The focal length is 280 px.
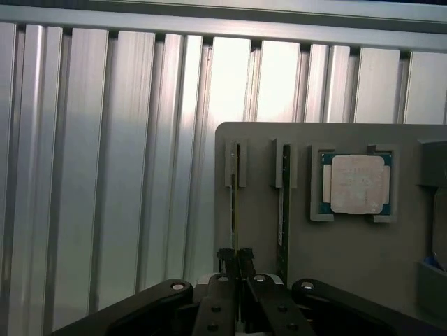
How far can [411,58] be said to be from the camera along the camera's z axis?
21.9cm

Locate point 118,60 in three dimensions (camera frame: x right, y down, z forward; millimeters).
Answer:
(-88, -94, 230)

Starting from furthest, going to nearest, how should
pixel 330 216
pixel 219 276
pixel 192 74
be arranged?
1. pixel 192 74
2. pixel 330 216
3. pixel 219 276

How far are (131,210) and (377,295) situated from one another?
0.210 meters

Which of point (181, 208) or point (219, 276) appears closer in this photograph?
point (219, 276)

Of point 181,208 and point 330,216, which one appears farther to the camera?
point 181,208

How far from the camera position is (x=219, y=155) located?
0.219 metres

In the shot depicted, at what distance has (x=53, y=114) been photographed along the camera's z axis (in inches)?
9.14

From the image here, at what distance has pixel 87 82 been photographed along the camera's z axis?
0.231m

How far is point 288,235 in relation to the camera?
0.194 metres

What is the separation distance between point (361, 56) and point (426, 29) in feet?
0.186

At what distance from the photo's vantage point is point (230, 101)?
22.5cm

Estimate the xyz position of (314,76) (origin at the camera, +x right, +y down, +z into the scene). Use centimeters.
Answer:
(7.4, -7.7, 22.3)

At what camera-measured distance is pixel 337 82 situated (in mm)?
221

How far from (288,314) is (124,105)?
0.673 feet

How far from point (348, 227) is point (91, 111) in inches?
9.08

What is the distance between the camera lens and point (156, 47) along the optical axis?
0.231m
